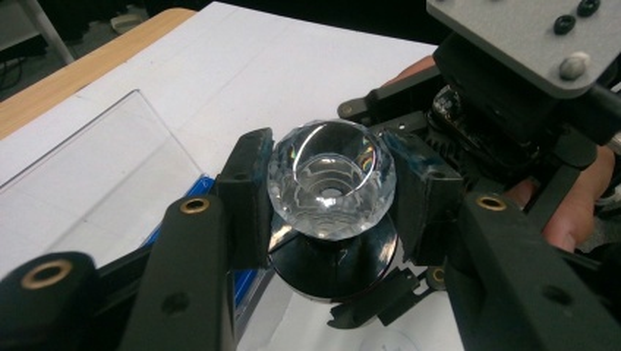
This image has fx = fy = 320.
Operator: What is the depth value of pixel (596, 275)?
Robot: 6.8 cm
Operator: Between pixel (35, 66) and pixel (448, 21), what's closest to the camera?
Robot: pixel (448, 21)
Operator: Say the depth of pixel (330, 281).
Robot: 10.7 cm
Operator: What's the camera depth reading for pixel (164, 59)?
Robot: 41.5 cm
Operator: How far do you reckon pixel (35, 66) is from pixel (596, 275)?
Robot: 222.4 cm
